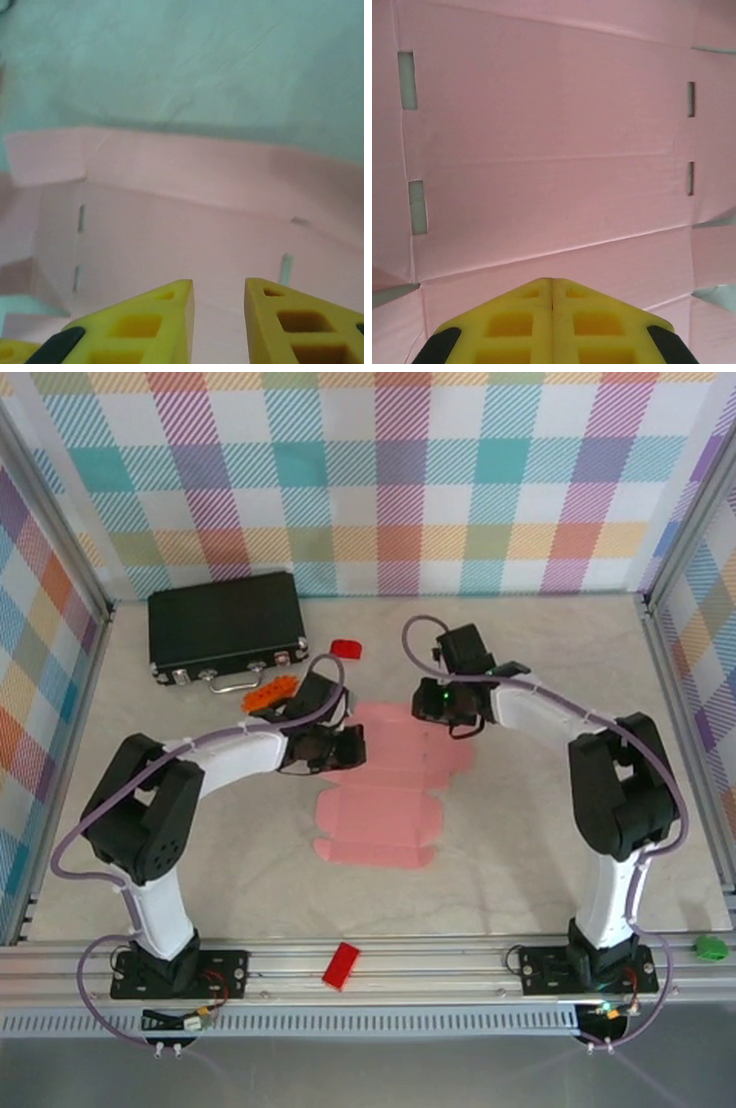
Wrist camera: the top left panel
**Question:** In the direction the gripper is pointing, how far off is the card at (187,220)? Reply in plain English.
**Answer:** The forward offset of the card at (187,220) from the gripper's fingertips along the tool axis is 3.3 inches.

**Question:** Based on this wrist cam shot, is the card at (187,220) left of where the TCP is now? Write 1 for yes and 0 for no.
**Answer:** 1

